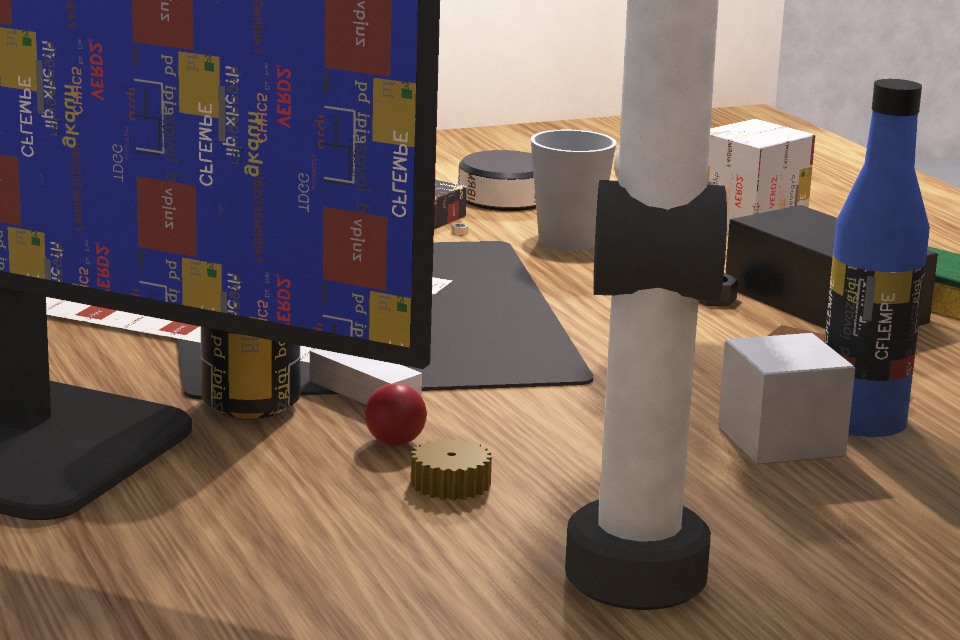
Between the bottle at pixel 881,266 and the box at pixel 760,166, the lens is nearest to the bottle.
Between the block at pixel 358,374 and the surface at 732,142, the lens is nearest to the block at pixel 358,374.
Between the can at pixel 498,180 and the surface at 475,464, the lens is nearest to the surface at 475,464.
Between the surface at 772,126 and the surface at 391,394, the lens is nearest to the surface at 391,394.
Between the surface at 943,334 and the surface at 390,435, the lens is nearest to the surface at 390,435.
The surface at 45,158 has a depth from the camera of 1.18 metres.
Taking depth into account, the can at pixel 498,180 and the surface at 475,464 are 0.59 metres apart.
